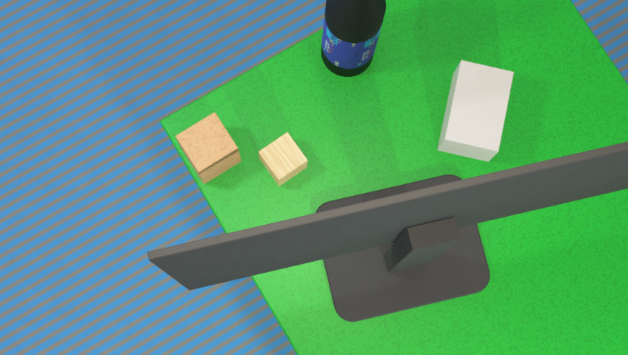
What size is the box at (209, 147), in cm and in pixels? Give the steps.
Real span ≈ 6.2 cm
Edges: (188, 160), (229, 135)
Span in the image = √((229 − 188)² + (160 − 135)²) = 48 px
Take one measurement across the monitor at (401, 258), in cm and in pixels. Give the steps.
Real span ≈ 16.9 cm
Edges: (385, 188), (413, 307)
Span in the image = √((413 − 385)² + (307 − 188)²) = 122 px
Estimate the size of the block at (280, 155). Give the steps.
Real span ≈ 5.4 cm
Edges: (272, 143), (294, 175)
Span in the image = √((294 − 272)² + (175 − 143)²) = 39 px
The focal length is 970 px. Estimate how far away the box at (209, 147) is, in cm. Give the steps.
Depth = focal length × real span ÷ span in the image = 970 × 6.2 ÷ 48 = 125.3 cm
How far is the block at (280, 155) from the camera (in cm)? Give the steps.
Depth = focal length × real span ÷ span in the image = 970 × 5.4 ÷ 39 = 134.3 cm
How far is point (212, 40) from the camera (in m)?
2.039
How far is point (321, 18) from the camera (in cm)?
205.4
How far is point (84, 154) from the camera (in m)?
1.985
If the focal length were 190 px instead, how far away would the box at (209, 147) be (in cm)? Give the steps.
Depth = focal length × real span ÷ span in the image = 190 × 6.2 ÷ 48 = 24.5 cm
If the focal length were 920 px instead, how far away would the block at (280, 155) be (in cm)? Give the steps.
Depth = focal length × real span ÷ span in the image = 920 × 5.4 ÷ 39 = 127.4 cm
